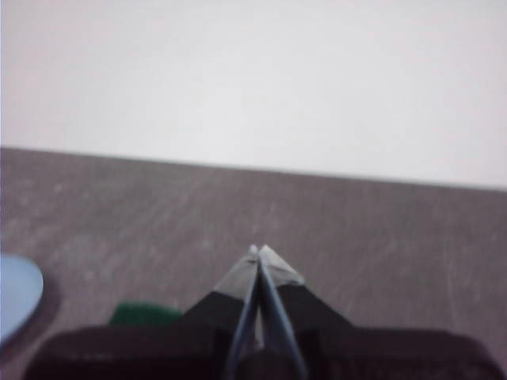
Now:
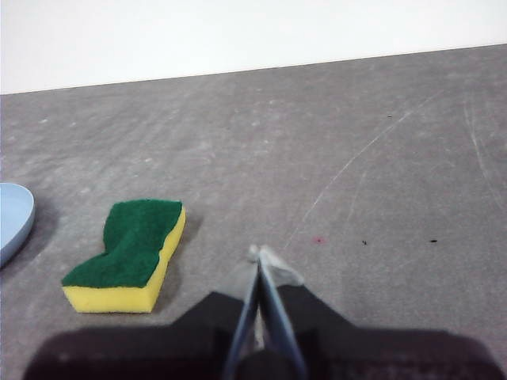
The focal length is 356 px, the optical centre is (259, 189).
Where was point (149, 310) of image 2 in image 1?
out of view
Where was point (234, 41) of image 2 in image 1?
[246, 144]
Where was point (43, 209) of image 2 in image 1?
[49, 288]
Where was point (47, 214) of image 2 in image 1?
[51, 294]
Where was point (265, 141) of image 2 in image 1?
hidden
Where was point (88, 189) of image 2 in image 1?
[93, 272]
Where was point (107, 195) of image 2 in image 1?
[110, 282]
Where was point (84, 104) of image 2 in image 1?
[99, 177]
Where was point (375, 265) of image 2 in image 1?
out of view
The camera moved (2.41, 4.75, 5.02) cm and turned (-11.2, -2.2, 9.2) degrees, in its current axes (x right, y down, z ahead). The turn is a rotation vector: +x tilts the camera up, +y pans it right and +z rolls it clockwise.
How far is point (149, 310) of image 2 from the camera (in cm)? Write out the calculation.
In image 1: out of view, so can't triangulate
Depth ~ 26.6 cm
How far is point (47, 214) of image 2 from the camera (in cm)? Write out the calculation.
In image 1: (51, 294)
Lens distortion: small
Corrected for the turn = (51, 294) rotated by (11.2, 2.2, -9.2) degrees = (90, 249)
Shift in x = 90 - 47 = 43 px
Pixels from centre = 90 - 259 = -169 px
Depth = (focal length * move right - pixels from centre * move ahead) / shift = (356 * 2.41 - (-169) * 5.02) / 43 = (857.96 - (-848.38)) / 43 = 1706.34 / 43 = 39.7 cm
